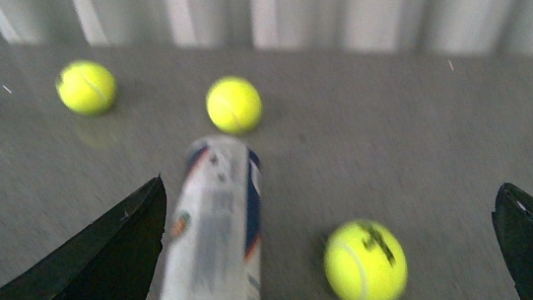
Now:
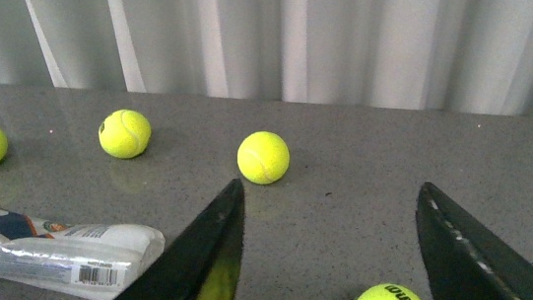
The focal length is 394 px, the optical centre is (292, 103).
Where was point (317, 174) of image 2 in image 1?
[290, 119]
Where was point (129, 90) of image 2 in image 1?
[89, 42]
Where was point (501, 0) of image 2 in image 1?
out of view
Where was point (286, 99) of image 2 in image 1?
[256, 43]
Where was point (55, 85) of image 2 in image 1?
[7, 40]
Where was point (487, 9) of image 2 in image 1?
out of view
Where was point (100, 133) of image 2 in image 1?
[62, 90]
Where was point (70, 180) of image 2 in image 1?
[33, 138]
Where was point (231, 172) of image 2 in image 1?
[203, 122]
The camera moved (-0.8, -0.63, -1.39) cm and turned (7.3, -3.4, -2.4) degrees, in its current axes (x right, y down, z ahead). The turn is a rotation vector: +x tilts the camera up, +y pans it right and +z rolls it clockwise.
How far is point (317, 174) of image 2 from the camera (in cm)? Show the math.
Match in image 1: (290, 119)
Lens distortion: small
With the camera's turn undone = (290, 119) rotated by (-7.3, 3.4, 2.4) degrees = (312, 170)
Parallax in x = 312 - 317 = -5 px, too small to triangulate
Depth by eye ≈ 54.5 cm
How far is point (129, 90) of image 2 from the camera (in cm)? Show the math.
Match in image 1: (89, 42)
Lens distortion: small
With the camera's turn undone = (89, 42) rotated by (-7.3, 3.4, 2.4) degrees = (122, 86)
Parallax in x = 122 - 129 = -7 px, too small to triangulate
Depth by eye ≈ 75.3 cm
